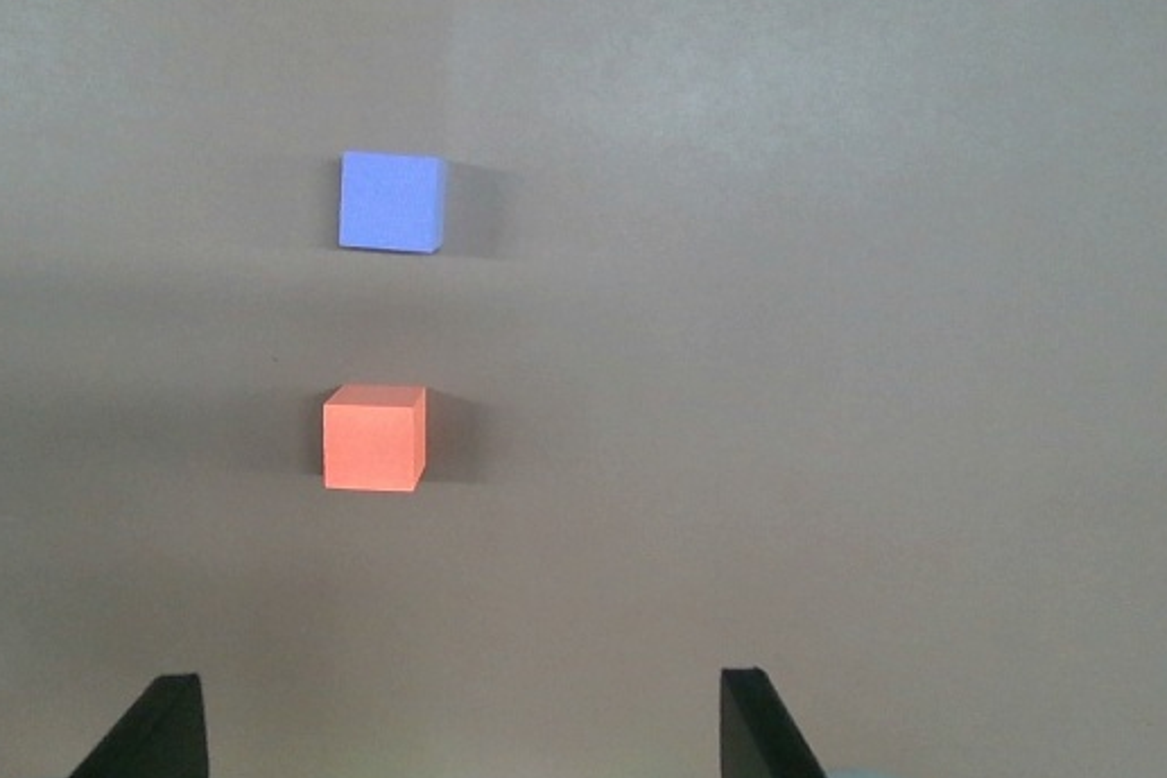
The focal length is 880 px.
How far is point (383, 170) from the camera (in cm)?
55.7
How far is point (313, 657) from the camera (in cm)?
70.5
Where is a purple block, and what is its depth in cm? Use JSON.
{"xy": [390, 202], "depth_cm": 56.1}
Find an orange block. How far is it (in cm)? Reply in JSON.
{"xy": [374, 439], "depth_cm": 59.5}
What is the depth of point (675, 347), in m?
0.635
